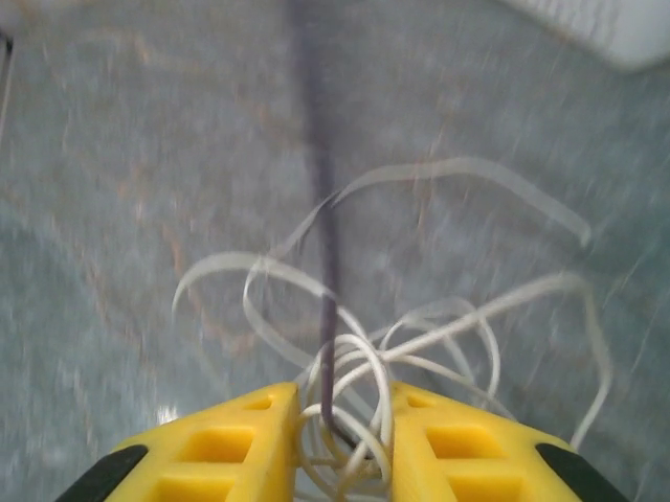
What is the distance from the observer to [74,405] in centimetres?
17.5

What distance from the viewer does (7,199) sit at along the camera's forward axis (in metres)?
0.267

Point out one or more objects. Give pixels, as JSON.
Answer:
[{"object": "dark purple cable", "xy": [327, 261]}, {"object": "whitish cable", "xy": [361, 350]}]

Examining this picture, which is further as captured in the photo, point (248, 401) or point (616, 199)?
point (616, 199)

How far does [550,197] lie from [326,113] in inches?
5.67

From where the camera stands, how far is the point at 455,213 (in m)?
0.202

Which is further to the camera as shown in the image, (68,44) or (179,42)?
(68,44)

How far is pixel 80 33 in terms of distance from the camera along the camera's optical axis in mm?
403

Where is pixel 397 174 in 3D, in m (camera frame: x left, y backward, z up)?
(-0.032, -0.224, 0.040)

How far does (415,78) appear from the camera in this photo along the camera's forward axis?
0.271 metres

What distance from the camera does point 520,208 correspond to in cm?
19.8

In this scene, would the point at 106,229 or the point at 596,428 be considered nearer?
the point at 596,428

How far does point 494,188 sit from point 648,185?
0.070 metres

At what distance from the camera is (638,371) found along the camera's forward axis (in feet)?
0.484

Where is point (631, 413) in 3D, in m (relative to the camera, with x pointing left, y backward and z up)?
(-0.101, -0.140, -0.058)

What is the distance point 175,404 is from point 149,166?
0.160m

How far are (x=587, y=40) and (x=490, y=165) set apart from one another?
0.115 metres

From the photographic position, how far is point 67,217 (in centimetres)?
24.7
